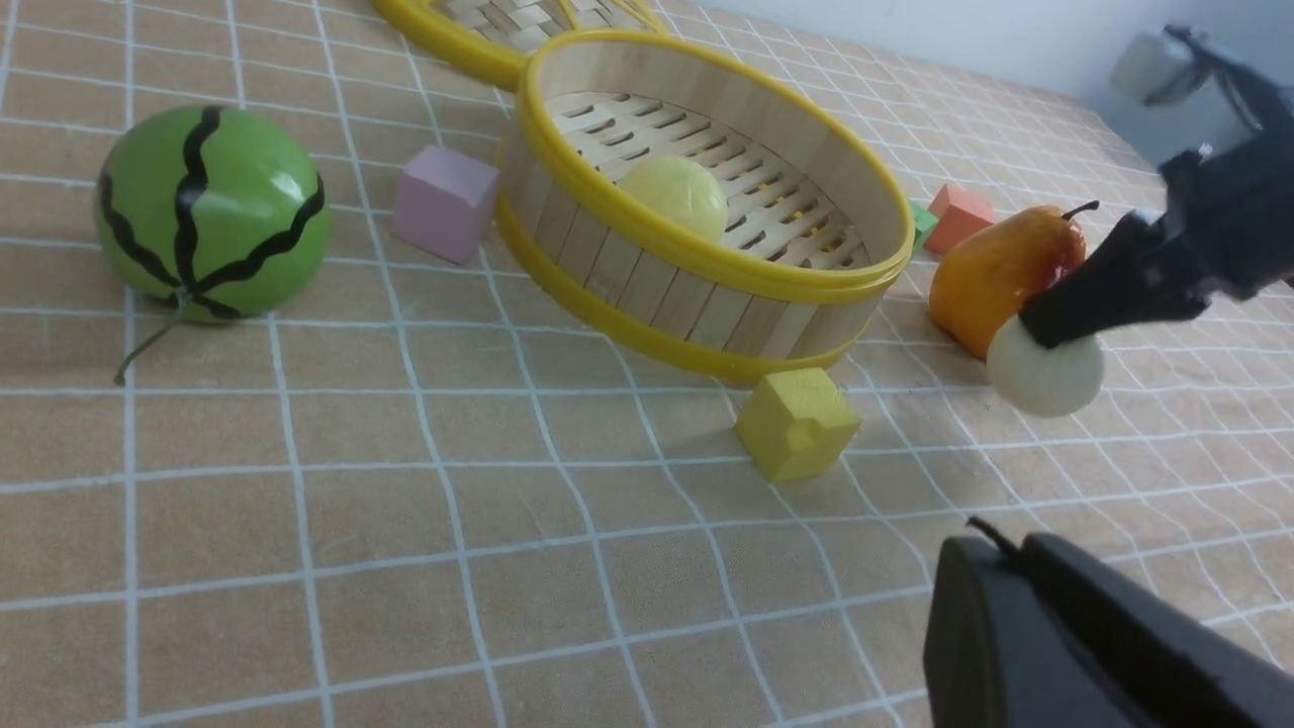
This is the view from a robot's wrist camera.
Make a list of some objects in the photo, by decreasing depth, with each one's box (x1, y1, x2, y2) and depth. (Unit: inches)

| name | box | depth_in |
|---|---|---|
| red cube | [924, 184, 996, 256] | 24.2 |
| round bamboo steamer basket | [497, 30, 914, 381] | 20.7 |
| purple cube | [393, 146, 499, 265] | 16.0 |
| yellow cube | [736, 368, 861, 482] | 15.1 |
| green striped watermelon | [94, 106, 330, 323] | 11.8 |

